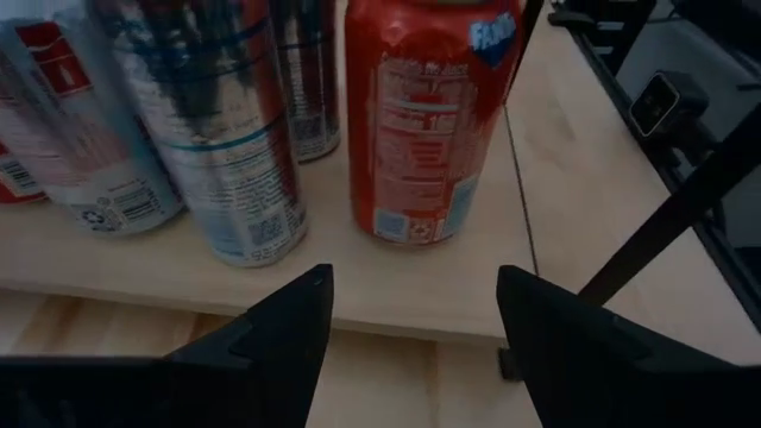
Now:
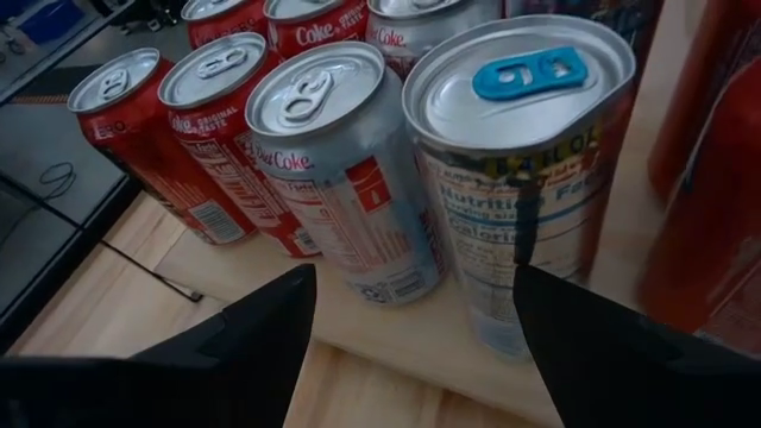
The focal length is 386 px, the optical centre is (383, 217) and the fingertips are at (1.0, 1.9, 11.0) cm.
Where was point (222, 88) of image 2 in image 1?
out of view
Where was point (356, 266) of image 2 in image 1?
[64, 175]
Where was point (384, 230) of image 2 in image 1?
[87, 120]
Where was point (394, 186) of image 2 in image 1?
[93, 70]
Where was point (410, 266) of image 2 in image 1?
[136, 179]
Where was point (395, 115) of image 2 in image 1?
out of view
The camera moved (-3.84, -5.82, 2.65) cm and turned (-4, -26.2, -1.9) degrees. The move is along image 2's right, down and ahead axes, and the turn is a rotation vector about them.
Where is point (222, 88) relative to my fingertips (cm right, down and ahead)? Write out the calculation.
Same point in image 1: out of view, so can't triangulate
Depth ≈ 16.3 cm
Right of the camera = (x − centre x) × depth ÷ focal length = (222 − 383) × 16.3 ÷ 386 = -6.8 cm
Down from the camera = (y − centre y) × depth ÷ focal length = (88 − 217) × 16.3 ÷ 386 = -5.4 cm
From the fingertips = (right, down, depth) − fingertips = (-6.8, -5.4, 16.3) − (1.0, 1.9, 11.0) = (-7.8, -7.3, 5.3) cm
Between the fingers? no
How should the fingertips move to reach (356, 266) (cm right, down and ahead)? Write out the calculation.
Same point in image 1: (64, 175)
Lens distortion: small
Corrected for the turn = (64, 175) rotated by (4, 26.2, 1.9) degrees = (291, 153)
Parallax in y = 153 − 266 = -113 px
Pixels from centre = 153 − 217 = -64 px
Depth = (focal length × move down − pixels from centre × move ahead) ÷ parallax = (386 × (-5.82) − (-64) × 2.65) ÷ (-113) = (-2246.52 − (-169.6)) ÷ (-113) = -2076.92 ÷ (-113) = 18.4 cm
Right of the camera = (x − centre x) × depth ÷ focal length = (356 − 383) × 18.4 ÷ 386 = -1.3 cm
Down from the camera = (y − centre y) × depth ÷ focal length = (266 − 217) × 18.4 ÷ 386 = 2.3 cm
From the fingertips = (right, down, depth) − fingertips = (-1.3, 2.3, 18.4) − (1.0, 1.9, 11.0) = (-2.3, 0.4, 7.4) cm
Between the fingers? no
